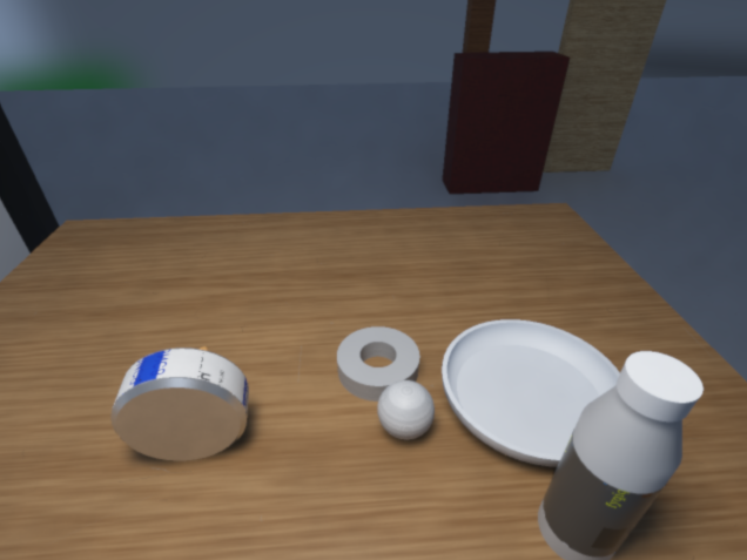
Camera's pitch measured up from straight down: 55 deg
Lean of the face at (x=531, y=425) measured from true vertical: 90 deg
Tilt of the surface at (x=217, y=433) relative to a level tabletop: 90 deg
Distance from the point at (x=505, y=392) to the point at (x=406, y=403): 0.100 m
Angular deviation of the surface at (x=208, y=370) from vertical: 55 deg
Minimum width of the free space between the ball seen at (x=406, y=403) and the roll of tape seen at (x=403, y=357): 0.007 m
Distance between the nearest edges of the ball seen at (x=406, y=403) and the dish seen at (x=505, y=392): 0.013 m
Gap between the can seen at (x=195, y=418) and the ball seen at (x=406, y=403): 0.094 m
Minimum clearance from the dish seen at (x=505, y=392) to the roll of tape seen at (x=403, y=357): 0.020 m
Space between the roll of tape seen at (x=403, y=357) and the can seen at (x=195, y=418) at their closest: 0.077 m
